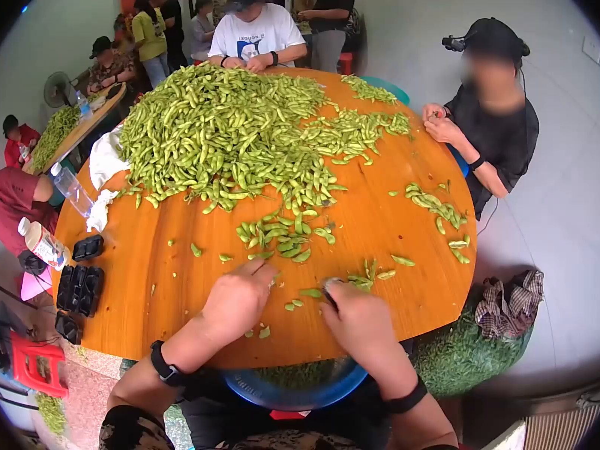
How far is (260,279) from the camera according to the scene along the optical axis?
0.286m

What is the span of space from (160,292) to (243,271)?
0.636 feet

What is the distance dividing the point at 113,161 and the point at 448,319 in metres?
0.887

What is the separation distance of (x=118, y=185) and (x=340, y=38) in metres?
1.845

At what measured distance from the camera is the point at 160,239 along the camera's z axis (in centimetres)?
40.4

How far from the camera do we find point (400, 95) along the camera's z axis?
1.378m

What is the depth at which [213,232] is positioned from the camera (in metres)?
0.418

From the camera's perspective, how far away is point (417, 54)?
147.2 centimetres

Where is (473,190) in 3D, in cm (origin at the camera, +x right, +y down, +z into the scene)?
(62.9, -12.6, 65.6)

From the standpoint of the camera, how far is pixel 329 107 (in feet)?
2.204

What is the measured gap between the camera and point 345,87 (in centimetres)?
78.1

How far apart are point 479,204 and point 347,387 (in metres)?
0.804

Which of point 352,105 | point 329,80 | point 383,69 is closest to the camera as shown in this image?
point 352,105

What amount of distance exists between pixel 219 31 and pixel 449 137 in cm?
116.6

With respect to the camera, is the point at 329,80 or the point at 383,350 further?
the point at 329,80

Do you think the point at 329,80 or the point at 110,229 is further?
the point at 329,80

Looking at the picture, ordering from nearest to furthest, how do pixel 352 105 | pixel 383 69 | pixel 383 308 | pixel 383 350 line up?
pixel 383 350, pixel 383 308, pixel 352 105, pixel 383 69

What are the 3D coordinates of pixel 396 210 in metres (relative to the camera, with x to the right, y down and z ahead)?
(0.204, -0.030, 0.456)

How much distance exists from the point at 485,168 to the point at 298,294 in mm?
711

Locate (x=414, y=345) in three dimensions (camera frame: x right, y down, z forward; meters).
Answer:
(0.527, 0.557, 0.860)

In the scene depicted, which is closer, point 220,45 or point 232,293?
point 232,293

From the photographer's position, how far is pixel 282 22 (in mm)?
795

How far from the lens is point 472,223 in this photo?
44.9cm
